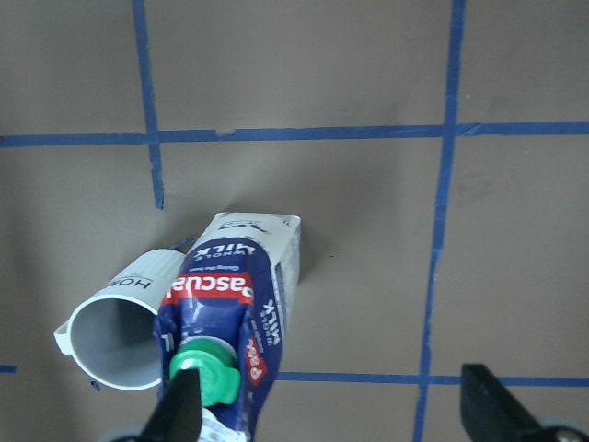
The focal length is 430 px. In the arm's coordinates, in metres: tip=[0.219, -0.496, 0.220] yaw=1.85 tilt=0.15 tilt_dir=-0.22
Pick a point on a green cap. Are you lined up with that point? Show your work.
Green cap: at (203, 354)
Spot straight below the gripper: (328, 225)
Error right in the image ≈ -0.057 m
Error up in the image ≈ -0.012 m
Image right, in the arm's axes = (cos(yaw), sin(yaw)) = (cos(1.85), sin(1.85)) = (-0.276, 0.961)
Image up, in the arm's axes = (-sin(yaw), cos(yaw)) = (-0.961, -0.276)
Move = error right × image right + error up × image up = -0.057 × (-0.276, 0.961) + (-0.012) × (-0.961, -0.276) = (0.027, -0.051) m
Target = tip + move = (0.219, -0.496) + (0.027, -0.051) = (0.246, -0.547) m
Distance to move = √(0.027² + (-0.051)²) = 0.058 m
Lined up (within 0.02 m)? 0.058 ≥ 0.02, so no
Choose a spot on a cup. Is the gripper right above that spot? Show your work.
Cup: at (107, 335)
Spot straight below the gripper: (328, 225)
Error right in the image ≈ -0.184 m
Error up in the image ≈ -0.079 m
Image right, in the arm's axes = (cos(yaw), sin(yaw)) = (cos(1.85), sin(1.85)) = (-0.276, 0.961)
Image up, in the arm's axes = (-sin(yaw), cos(yaw)) = (-0.961, -0.276)
Move = error right × image right + error up × image up = -0.184 × (-0.276, 0.961) + (-0.079) × (-0.961, -0.276) = (0.127, -0.155) m
Target = tip + move = (0.219, -0.496) + (0.127, -0.155) = (0.346, -0.651) m
Distance to move = √(0.127² + (-0.155)²) = 0.200 m
Lined up (within 0.02 m)? 0.200 ≥ 0.02, so no
